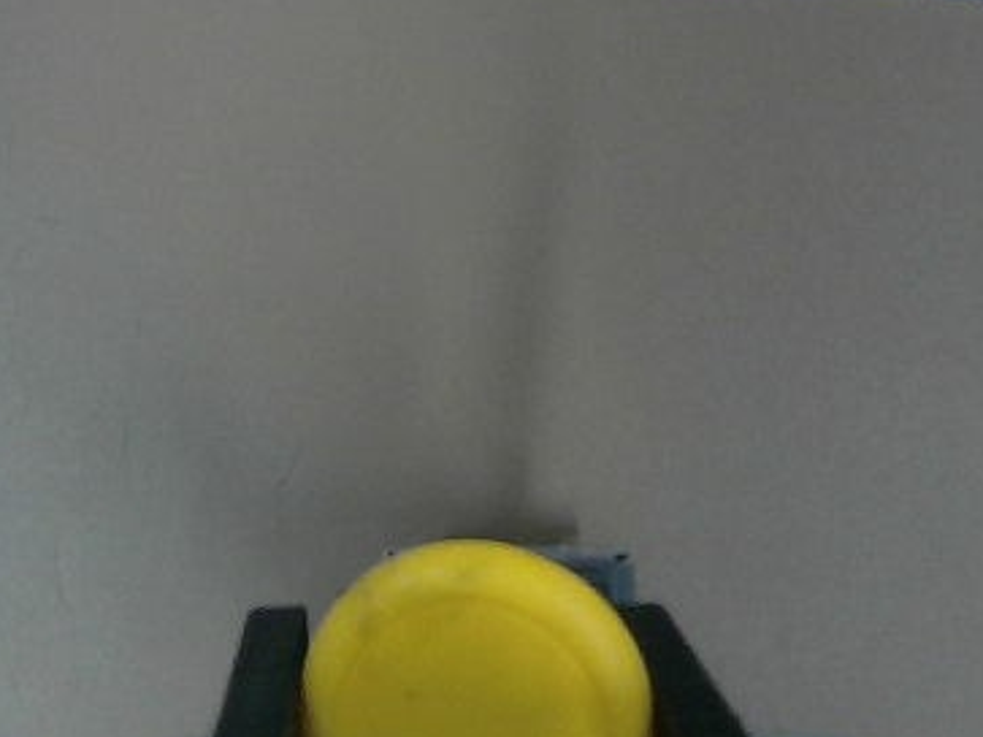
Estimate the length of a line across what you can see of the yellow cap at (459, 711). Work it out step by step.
Actual size ~ 3.5 cm
Edges: (307, 711), (648, 711)
Size in pixels = 648 - 307 = 341 px
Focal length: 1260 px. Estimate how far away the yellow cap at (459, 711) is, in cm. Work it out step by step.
Distance = focal length * actual size / size in pixels = 1260 * 3.5 / 341 = 12.9 cm
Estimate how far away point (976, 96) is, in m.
0.207
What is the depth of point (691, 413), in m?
0.208
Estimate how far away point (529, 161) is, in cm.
21.5
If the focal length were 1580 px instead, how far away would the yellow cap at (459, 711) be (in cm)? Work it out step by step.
Distance = focal length * actual size / size in pixels = 1580 * 3.5 / 341 = 16.2 cm
